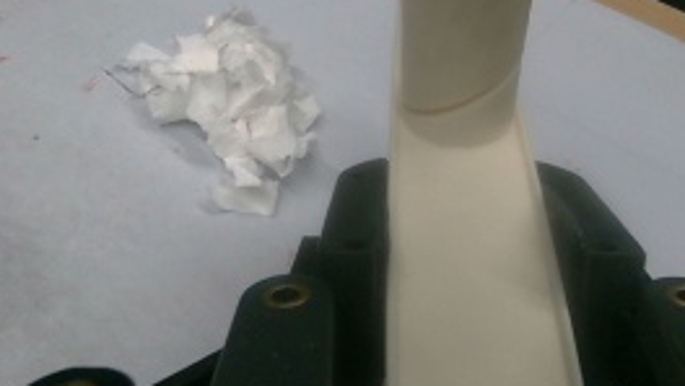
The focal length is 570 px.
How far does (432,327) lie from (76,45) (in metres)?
0.271

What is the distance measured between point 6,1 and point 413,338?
319 mm

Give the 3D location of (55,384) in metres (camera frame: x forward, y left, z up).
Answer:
(0.065, 0.031, -0.021)

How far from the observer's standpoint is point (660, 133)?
0.290 metres

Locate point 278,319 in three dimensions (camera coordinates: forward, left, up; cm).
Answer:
(6.9, 0.7, -1.5)

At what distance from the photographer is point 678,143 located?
28.6cm

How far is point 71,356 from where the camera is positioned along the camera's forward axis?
0.603 feet

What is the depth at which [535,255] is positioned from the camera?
0.274 ft

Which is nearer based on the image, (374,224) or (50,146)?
(374,224)

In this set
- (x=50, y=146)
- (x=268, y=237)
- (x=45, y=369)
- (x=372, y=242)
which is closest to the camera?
(x=372, y=242)

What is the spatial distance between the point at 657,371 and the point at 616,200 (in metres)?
0.213

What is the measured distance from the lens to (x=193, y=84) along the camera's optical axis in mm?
268

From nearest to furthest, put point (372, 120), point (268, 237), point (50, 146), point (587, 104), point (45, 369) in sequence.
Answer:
point (45, 369) < point (268, 237) < point (50, 146) < point (372, 120) < point (587, 104)

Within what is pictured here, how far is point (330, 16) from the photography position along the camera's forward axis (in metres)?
0.335

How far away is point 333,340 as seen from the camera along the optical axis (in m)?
0.065

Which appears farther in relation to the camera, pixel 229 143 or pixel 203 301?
pixel 229 143

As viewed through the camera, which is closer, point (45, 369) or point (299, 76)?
point (45, 369)

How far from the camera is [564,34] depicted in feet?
1.152

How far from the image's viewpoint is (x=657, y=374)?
6.1 centimetres

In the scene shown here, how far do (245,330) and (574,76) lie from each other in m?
0.305

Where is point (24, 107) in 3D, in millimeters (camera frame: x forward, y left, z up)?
(257, 134, 37)

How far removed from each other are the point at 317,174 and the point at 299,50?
0.094 metres

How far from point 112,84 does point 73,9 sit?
0.070 m
